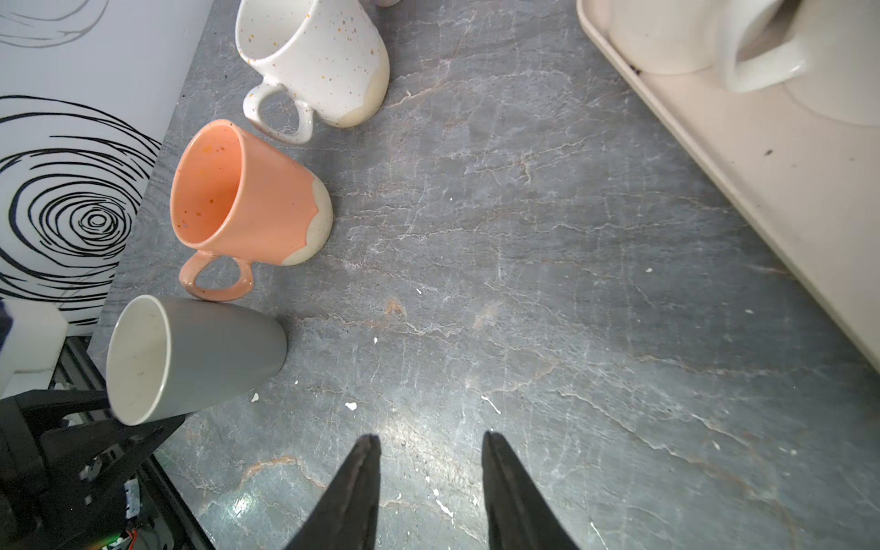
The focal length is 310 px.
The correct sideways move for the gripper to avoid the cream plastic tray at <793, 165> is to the left.
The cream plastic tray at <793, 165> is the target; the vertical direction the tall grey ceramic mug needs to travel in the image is up.
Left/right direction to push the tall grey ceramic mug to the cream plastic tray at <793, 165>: right.
